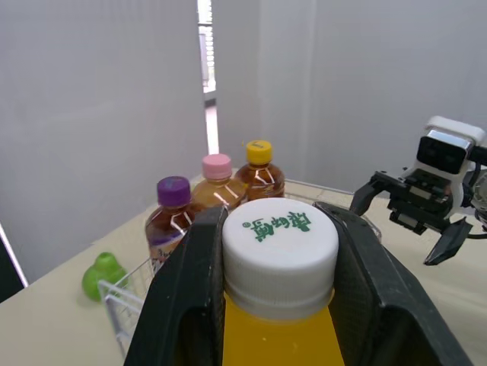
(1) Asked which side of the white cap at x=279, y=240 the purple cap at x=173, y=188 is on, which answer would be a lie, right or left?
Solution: right
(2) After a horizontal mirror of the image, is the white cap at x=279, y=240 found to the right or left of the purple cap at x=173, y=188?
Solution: left
